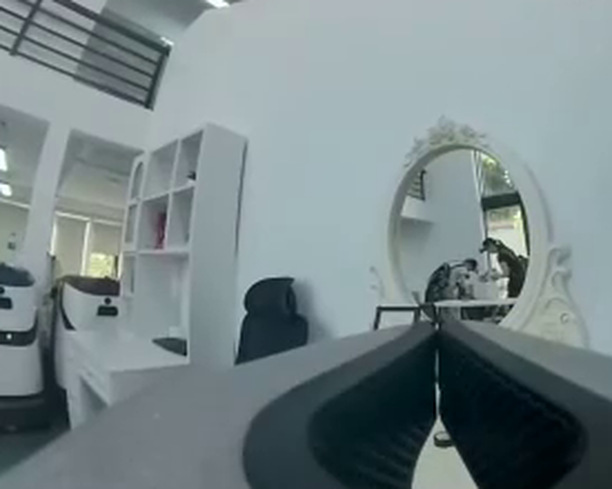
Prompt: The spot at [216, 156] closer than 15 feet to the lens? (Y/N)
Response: Y.

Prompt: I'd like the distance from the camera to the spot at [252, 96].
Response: 6.5 feet.

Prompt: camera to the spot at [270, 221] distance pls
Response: 5.5 feet.

